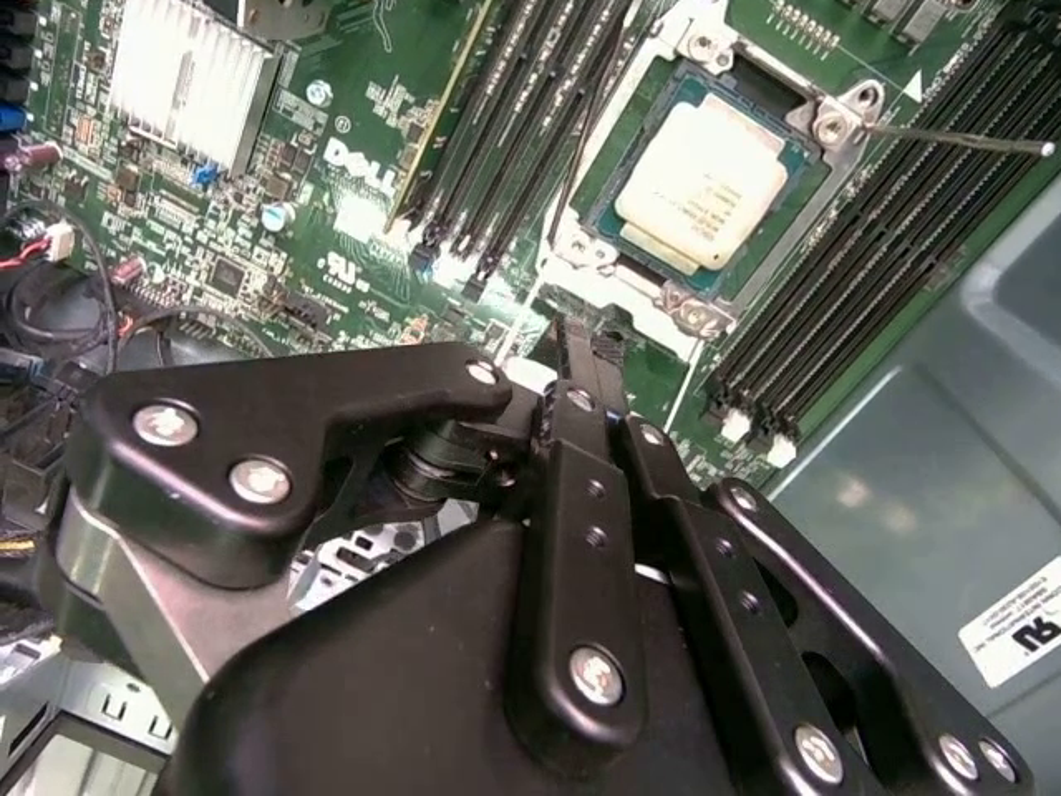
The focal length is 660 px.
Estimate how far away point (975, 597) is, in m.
0.156
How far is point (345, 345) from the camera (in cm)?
25.4
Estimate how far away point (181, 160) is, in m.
0.227
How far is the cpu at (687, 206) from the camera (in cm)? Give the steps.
Physical size ≈ 4.9 cm
Edge pixels: (655, 256), (746, 118)
Size in the image = sqrt((746 - 655)^2 + (256 - 118)^2) = 165 px
Depth = focal length * physical size / size in the image = 660 * 4.9 / 165 = 19.6 cm
